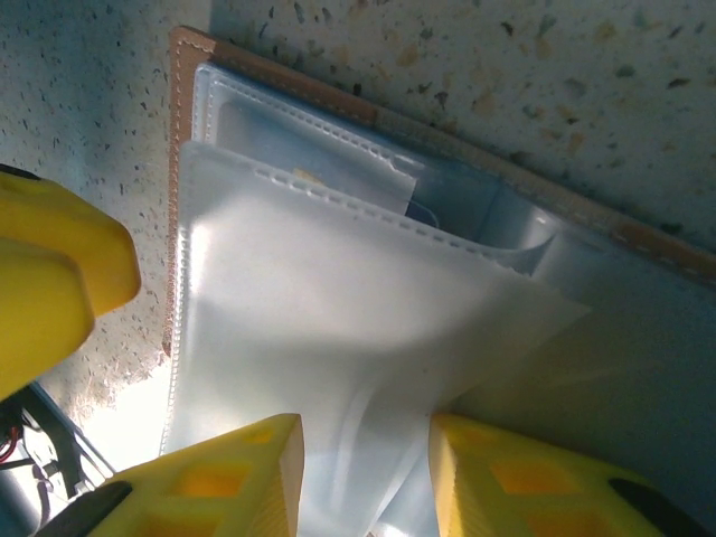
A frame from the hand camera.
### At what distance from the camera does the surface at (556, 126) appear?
Approx. 2.6 inches.

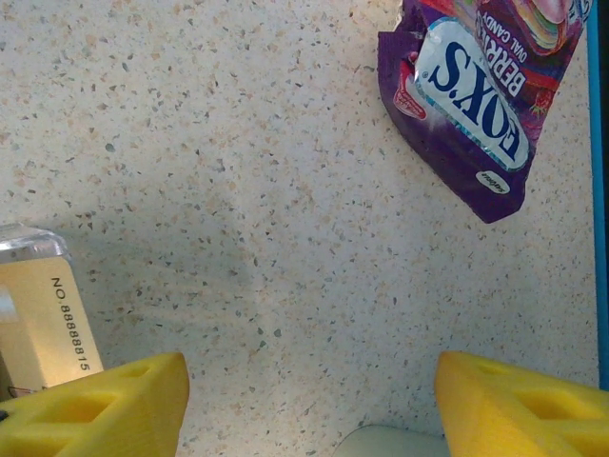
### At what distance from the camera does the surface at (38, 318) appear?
Approx. 3.6 inches.

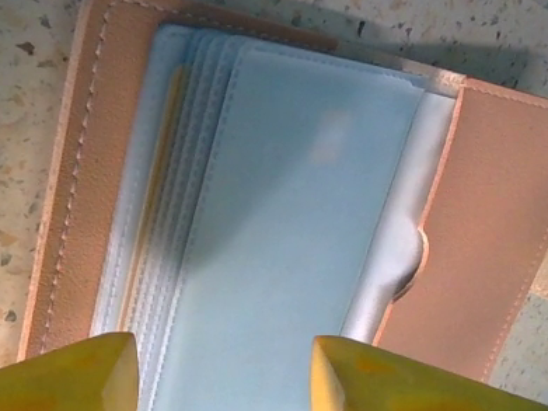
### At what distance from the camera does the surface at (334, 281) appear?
Approx. 5.2 inches.

